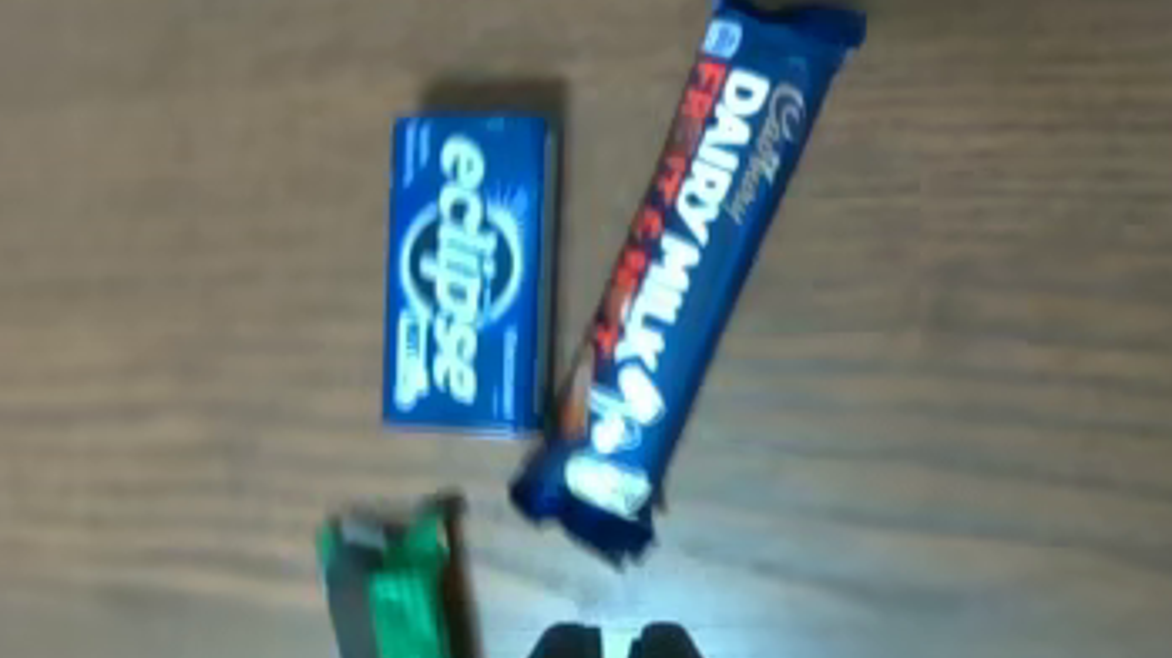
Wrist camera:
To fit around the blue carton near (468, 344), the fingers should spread 3.9 cm.
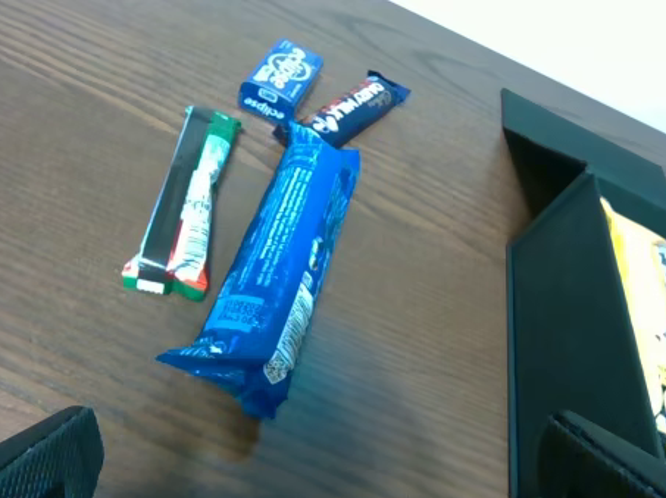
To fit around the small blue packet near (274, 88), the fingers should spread 3.9 cm.
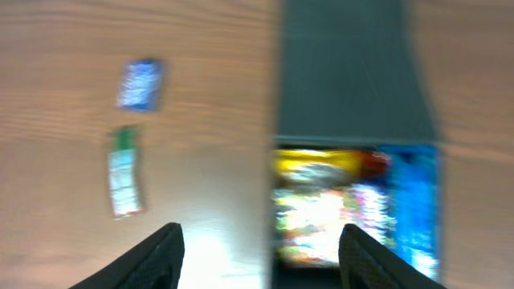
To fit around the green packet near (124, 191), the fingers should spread 4.6 cm.
